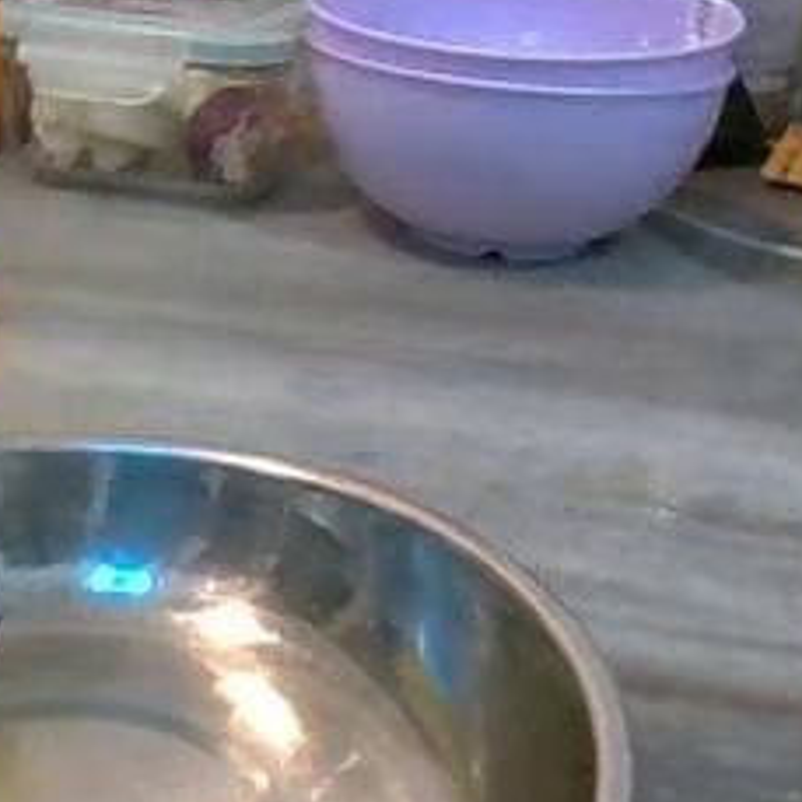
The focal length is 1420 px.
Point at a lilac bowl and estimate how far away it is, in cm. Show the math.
Location: (506, 169)
Opposite edges: (335, 144), (684, 177)
Span in the image = √((684 - 335)² + (177 - 144)²) = 351 px
Real span ≈ 11.3 cm
Distance from the camera = focal length × real span / span in the image = 1420 × 11.3 / 351 = 45.7 cm
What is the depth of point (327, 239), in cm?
48.5
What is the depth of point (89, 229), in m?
0.481
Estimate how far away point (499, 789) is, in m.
0.204
